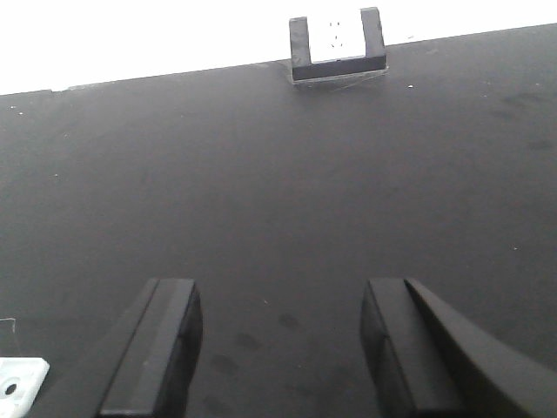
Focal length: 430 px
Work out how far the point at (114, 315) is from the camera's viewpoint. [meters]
Estimated at 0.392 m.
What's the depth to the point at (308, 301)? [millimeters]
Estimated at 374 mm.
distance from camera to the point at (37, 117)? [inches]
That's 28.4 in.
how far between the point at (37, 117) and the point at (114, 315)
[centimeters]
Around 47.9 cm.
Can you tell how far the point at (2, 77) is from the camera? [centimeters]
Somewhere near 79.2 cm.
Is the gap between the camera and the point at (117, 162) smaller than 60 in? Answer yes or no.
yes
